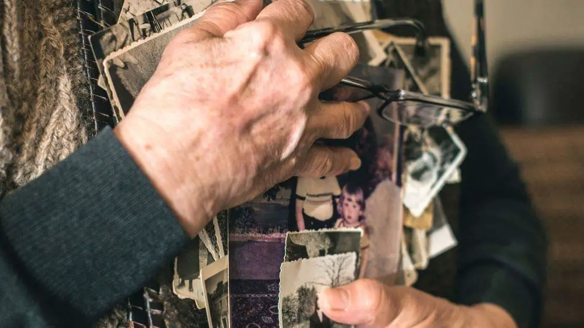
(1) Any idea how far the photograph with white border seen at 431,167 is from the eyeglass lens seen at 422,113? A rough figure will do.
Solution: Around 4 cm
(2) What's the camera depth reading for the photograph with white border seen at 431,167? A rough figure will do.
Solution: Around 33 cm
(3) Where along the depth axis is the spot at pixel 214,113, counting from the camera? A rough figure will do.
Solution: Around 22 cm
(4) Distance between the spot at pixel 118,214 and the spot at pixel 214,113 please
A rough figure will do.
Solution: Around 5 cm
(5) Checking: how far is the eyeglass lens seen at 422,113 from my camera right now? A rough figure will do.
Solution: Around 31 cm
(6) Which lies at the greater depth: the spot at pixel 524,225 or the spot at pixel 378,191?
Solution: The spot at pixel 524,225
